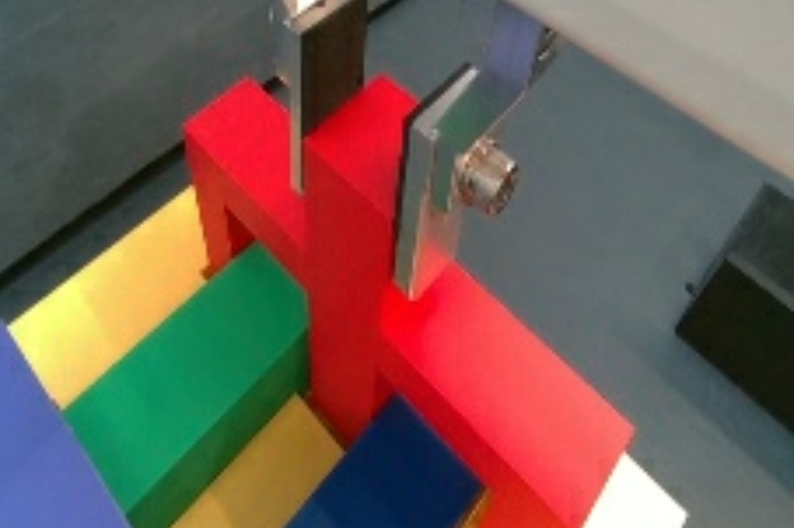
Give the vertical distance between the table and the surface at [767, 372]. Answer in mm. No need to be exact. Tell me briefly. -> The surface at [767, 372] is 18 mm above the table.
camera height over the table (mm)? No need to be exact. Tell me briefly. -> The lens's height over the table is 242 mm.
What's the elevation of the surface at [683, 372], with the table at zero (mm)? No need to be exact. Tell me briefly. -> Measured up from the table, the surface at [683, 372] is at 0 mm.
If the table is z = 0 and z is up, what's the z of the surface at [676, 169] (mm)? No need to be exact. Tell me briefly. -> Relative to the table, the height of the surface at [676, 169] is 0 mm.
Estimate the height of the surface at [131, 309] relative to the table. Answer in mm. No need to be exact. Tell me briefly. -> Relative to the table, the height of the surface at [131, 309] is 54 mm.
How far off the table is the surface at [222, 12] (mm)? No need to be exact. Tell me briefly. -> The surface at [222, 12] is 41 mm above the table.
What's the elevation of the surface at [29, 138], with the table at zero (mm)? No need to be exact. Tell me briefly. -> The surface at [29, 138] is 38 mm above the table.
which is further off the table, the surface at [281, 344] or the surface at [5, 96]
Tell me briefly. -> Of the surface at [281, 344] and the surface at [5, 96], the surface at [281, 344] is higher.
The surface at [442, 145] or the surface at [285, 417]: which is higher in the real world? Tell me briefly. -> Of the surface at [442, 145] and the surface at [285, 417], the surface at [442, 145] is higher.
